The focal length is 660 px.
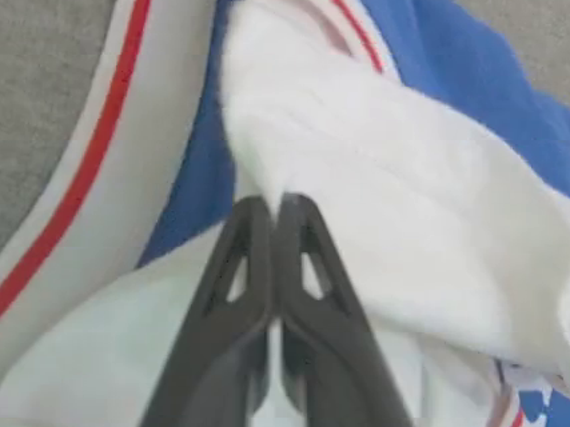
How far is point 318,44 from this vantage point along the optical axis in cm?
15.2

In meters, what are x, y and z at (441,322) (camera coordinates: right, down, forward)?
(0.036, 0.025, 0.154)

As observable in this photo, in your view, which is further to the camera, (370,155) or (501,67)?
(501,67)

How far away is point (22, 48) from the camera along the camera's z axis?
14.4 cm

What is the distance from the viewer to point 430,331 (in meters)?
0.155

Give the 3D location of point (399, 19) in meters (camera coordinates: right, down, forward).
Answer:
(0.033, -0.057, 0.189)

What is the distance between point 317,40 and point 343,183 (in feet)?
0.121

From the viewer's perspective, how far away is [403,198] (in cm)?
15.3

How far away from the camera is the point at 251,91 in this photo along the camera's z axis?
139 millimetres

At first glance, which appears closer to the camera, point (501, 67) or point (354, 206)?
point (354, 206)

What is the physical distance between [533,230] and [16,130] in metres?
0.124

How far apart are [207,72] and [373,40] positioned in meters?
0.044

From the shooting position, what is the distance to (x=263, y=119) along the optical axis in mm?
139

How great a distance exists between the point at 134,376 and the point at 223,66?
6.7cm

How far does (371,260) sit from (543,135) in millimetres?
106

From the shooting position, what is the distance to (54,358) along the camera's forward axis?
123mm

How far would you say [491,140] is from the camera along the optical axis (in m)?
0.161

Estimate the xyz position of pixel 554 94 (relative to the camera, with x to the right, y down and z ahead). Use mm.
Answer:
(101, -45, 247)

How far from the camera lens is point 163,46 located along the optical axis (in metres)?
0.158

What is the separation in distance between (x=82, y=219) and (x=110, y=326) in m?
0.029
